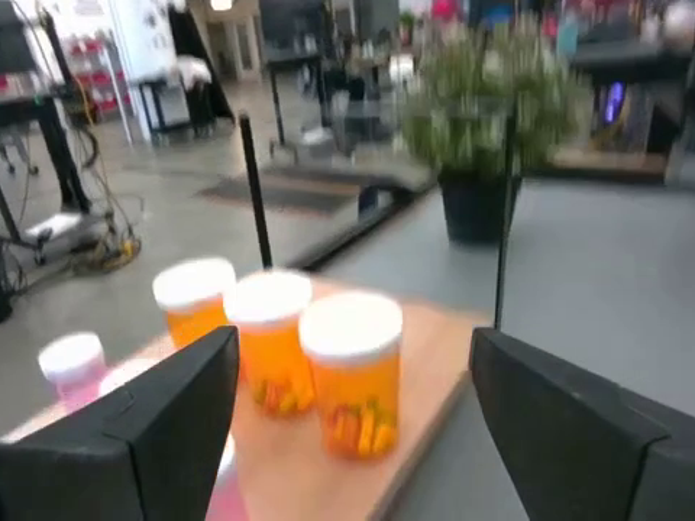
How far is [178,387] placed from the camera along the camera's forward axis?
0.237 ft

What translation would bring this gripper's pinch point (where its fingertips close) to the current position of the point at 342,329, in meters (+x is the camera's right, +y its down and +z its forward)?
(-0.005, 0.009, 0.090)

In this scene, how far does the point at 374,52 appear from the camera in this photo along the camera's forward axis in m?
4.108

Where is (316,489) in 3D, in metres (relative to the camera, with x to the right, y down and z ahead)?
(-0.014, 0.099, 0.201)

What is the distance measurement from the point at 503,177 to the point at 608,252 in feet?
0.439

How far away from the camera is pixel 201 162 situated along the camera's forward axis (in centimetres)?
452.7

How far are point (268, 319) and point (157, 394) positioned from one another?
0.148m

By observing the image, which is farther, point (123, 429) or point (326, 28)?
point (326, 28)

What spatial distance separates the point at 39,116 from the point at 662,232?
3196mm

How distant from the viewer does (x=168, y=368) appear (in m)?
0.080

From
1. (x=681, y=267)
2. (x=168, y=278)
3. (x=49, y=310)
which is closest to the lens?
(x=168, y=278)

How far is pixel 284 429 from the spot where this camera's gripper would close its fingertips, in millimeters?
146

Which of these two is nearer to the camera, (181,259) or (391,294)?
(391,294)

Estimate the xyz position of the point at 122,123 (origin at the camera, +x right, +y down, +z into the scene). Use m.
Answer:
(-2.743, -1.665, 5.514)

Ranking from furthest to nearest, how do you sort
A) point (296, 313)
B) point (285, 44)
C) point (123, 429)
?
1. point (285, 44)
2. point (296, 313)
3. point (123, 429)

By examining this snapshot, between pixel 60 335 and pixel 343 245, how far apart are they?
6.432 ft

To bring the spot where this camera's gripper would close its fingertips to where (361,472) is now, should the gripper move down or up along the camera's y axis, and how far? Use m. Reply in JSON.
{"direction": "down", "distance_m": 0.074}

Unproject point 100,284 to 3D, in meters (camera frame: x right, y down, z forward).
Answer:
(-1.314, 0.127, 2.396)

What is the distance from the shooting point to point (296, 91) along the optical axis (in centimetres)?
448.2

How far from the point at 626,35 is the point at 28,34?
302.4cm

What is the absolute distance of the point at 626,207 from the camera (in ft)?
1.873

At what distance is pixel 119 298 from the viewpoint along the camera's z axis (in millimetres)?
2227

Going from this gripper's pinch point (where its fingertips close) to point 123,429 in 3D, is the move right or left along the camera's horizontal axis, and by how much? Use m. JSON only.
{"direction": "left", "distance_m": 0.031}

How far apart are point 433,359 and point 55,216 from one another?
3.407 metres

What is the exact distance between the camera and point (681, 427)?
0.065m

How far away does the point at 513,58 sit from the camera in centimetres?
42.1
